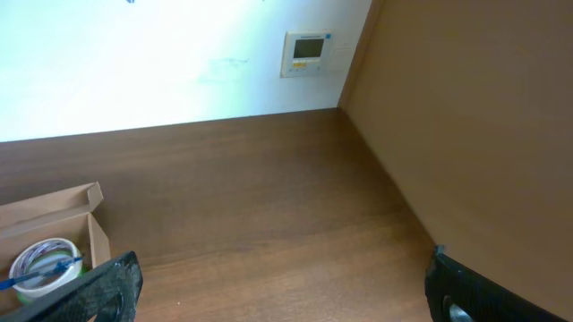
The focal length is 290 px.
the point at (394,119) depth estimate (metres): 0.754
farther from viewpoint the point at (309,207) vs the point at (487,64): point at (309,207)
depth of the point at (199,73) (metres): 0.740
the point at (178,189) distance to camera (metres): 0.680
the point at (233,71) depth from viewpoint (metres): 0.766
